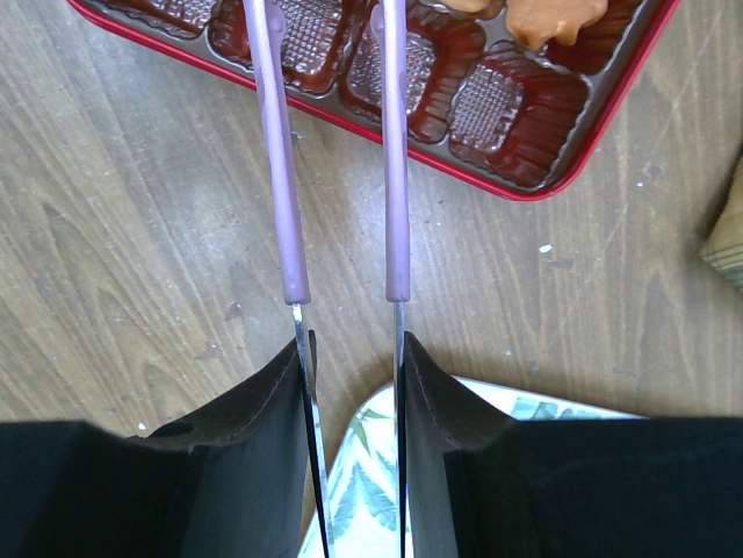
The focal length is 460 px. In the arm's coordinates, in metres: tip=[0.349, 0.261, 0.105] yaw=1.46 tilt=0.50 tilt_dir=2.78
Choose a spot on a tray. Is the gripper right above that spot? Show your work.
Tray: at (506, 116)
Spot straight below the gripper: (338, 256)
Error right in the picture ≈ 0.077 m
Error up in the picture ≈ 0.066 m
Picture right, in the arm's axes = (cos(yaw), sin(yaw)) = (cos(1.46), sin(1.46)) = (0.111, 0.994)
Picture up, in the arm's axes = (-sin(yaw), cos(yaw)) = (-0.994, 0.111)
Move = error right * picture right + error up * picture up = 0.077 * (0.111, 0.994) + 0.066 * (-0.994, 0.111) = (-0.057, 0.084) m
Goal = tip + move = (0.349, 0.261) + (-0.057, 0.084) = (0.292, 0.345) m
Length of the move = sqrt((-0.057)^2 + 0.084^2) = 0.102 m
Lined up (within 0.02 m)? 0.102 >= 0.02, so no
